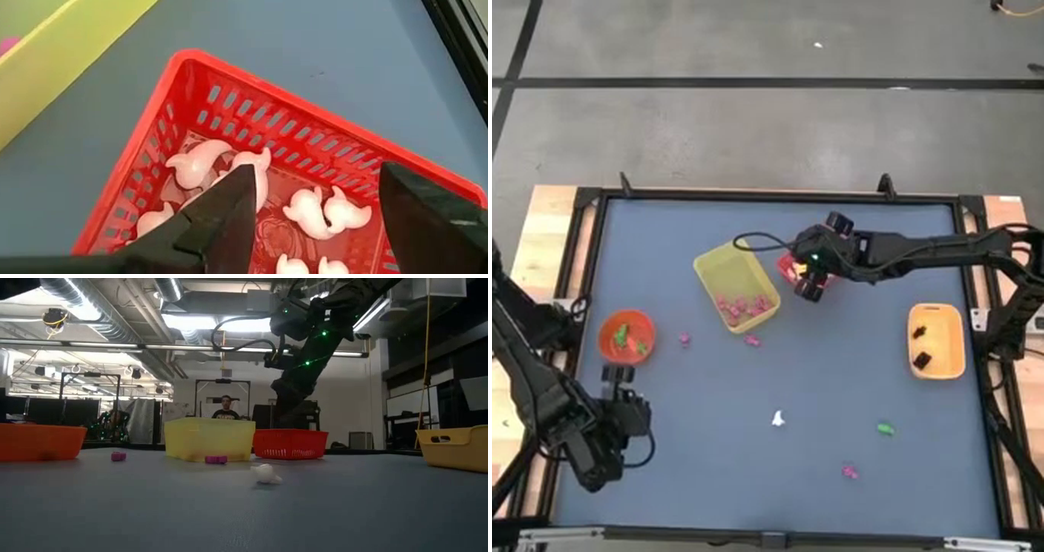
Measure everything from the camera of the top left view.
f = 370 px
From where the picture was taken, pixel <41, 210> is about 16.8 cm away.
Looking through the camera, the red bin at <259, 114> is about 16.1 cm away.
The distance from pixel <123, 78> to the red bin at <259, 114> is 7.4 cm.
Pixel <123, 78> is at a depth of 18.9 cm.
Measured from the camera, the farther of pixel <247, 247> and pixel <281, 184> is pixel <281, 184>.
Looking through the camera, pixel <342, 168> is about 17.9 cm away.
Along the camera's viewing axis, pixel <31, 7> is 18.4 cm out.
